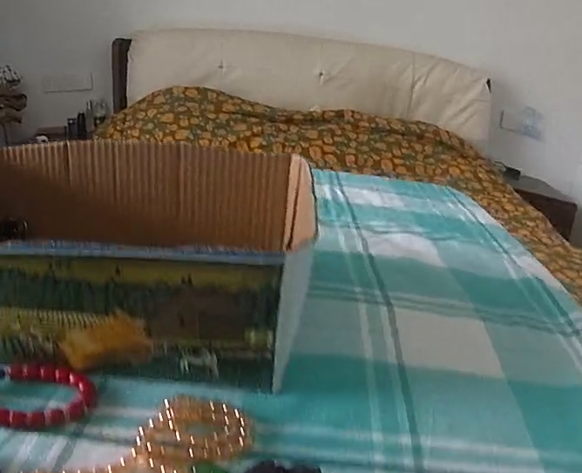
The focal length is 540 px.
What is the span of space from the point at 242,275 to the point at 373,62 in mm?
2310

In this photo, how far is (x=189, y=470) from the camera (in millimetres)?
227

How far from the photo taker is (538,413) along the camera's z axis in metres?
0.311

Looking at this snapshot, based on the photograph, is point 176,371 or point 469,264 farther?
point 469,264

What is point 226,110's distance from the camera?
221.9cm

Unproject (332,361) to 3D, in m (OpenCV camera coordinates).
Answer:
(0.027, 0.077, 0.334)

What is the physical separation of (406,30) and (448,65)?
10.11 inches

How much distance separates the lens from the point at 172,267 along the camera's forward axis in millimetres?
263

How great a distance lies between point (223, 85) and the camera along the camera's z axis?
235.6 cm

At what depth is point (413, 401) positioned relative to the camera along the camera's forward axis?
0.306 metres

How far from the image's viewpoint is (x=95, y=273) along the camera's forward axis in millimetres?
264

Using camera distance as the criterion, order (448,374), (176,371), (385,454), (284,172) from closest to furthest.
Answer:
(385,454) → (176,371) → (448,374) → (284,172)

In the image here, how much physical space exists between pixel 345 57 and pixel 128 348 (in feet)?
7.516

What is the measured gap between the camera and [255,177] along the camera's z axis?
45.0 centimetres

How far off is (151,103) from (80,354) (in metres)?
2.096

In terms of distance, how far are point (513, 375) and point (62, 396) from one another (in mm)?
298

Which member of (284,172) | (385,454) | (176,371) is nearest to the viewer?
(385,454)

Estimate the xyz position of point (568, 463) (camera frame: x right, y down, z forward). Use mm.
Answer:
(172, 116, 268)

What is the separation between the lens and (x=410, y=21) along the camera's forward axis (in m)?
2.449

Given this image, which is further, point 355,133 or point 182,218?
point 355,133

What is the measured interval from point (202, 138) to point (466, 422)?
6.305 feet

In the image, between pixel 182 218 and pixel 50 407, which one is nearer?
pixel 50 407

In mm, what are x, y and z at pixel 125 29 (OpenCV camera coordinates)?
(-720, -1052, 2408)
